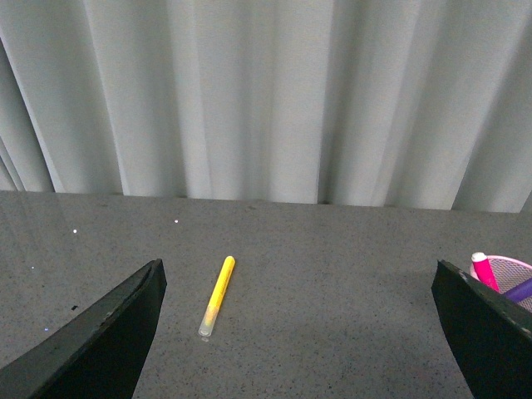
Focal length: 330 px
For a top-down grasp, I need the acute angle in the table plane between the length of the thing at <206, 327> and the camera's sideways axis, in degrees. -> 81
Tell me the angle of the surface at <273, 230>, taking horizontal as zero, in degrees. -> 0
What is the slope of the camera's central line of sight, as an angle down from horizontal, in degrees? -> 29
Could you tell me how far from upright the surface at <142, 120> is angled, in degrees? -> 4
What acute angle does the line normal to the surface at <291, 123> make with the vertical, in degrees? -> 86
